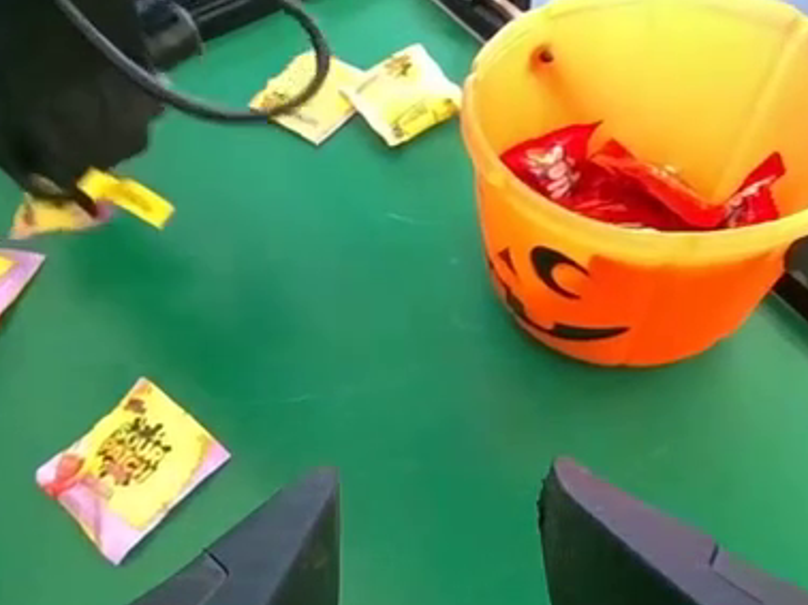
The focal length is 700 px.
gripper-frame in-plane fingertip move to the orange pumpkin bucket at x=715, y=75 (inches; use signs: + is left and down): -6, -3
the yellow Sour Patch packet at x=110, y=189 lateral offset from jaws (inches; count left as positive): 6
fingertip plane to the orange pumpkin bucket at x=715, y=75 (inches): 12
